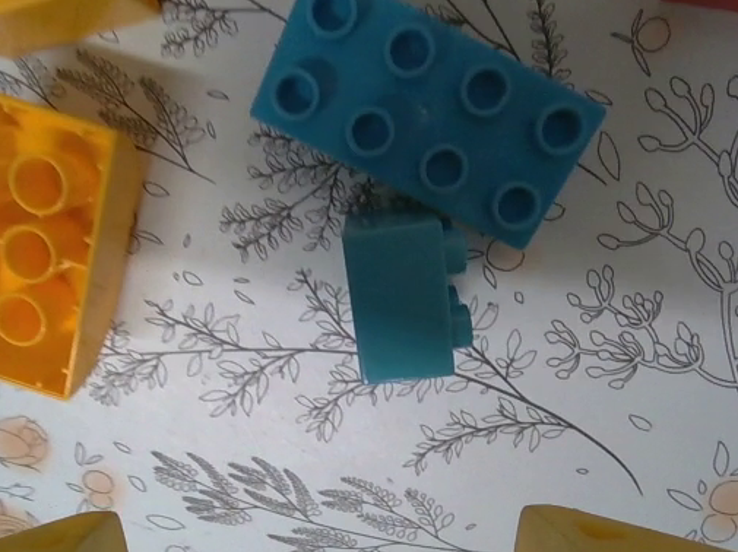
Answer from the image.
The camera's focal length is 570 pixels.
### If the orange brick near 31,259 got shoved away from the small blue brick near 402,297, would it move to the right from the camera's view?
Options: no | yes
no

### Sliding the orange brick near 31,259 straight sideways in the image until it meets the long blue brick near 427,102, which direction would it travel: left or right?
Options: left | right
right

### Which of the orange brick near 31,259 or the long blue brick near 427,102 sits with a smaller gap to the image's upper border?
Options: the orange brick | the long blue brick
the long blue brick

